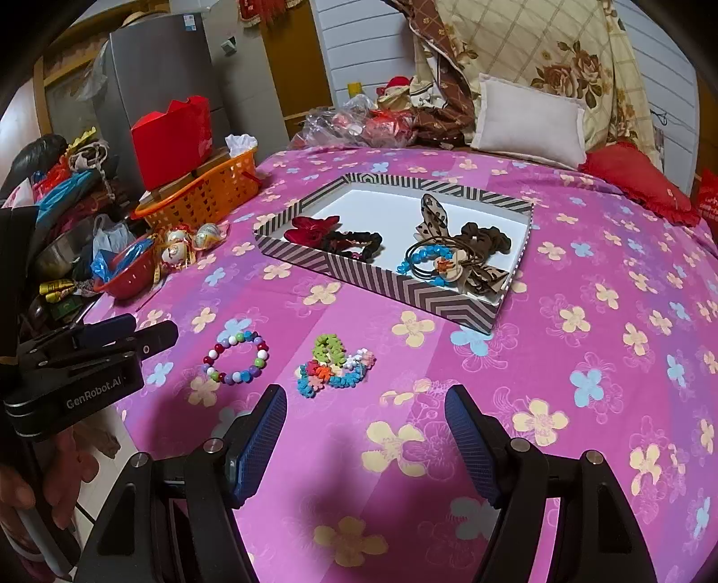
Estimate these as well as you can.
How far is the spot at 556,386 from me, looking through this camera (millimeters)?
~178 mm
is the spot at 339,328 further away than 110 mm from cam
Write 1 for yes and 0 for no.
1
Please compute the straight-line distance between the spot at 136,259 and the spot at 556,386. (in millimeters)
~589 mm
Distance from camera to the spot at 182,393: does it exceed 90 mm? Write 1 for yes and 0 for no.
1
